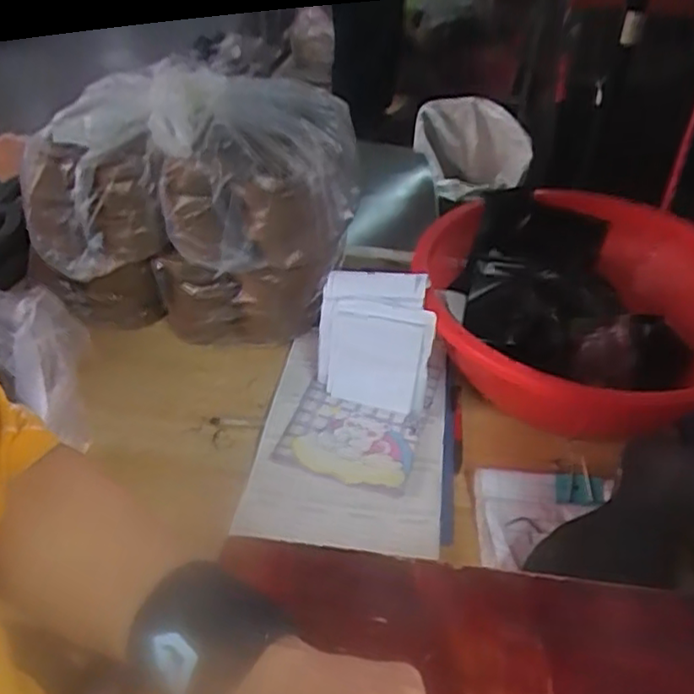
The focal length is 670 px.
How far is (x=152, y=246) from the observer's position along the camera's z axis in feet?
2.662

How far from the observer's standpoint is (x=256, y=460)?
2.352 ft

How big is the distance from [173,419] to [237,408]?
0.250 ft

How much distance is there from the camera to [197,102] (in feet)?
2.497

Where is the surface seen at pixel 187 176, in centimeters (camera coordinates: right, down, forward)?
(-18.0, -19.4, 75.7)

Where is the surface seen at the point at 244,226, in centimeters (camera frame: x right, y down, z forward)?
(-12.3, -14.4, 80.0)

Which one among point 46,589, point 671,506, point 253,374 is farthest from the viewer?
point 253,374

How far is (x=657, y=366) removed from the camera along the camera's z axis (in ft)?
2.808

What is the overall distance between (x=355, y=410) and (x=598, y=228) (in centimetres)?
43.8

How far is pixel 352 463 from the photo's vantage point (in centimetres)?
71.7

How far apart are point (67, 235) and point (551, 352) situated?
1.948 feet

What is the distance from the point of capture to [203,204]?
0.757 meters

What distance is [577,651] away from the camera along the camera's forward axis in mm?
361

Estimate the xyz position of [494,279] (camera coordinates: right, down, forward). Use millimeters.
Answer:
(182, -83, 826)

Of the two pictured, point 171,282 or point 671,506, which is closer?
point 671,506

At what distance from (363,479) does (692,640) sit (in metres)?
0.375

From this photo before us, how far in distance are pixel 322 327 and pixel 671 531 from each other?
413 millimetres

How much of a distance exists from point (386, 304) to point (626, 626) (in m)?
0.430

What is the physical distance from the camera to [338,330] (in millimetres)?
748

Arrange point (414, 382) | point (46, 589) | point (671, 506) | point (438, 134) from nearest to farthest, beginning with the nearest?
1. point (46, 589)
2. point (671, 506)
3. point (414, 382)
4. point (438, 134)

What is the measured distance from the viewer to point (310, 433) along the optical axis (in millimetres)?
749

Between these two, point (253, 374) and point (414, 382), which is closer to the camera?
point (414, 382)

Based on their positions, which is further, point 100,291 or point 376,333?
point 100,291
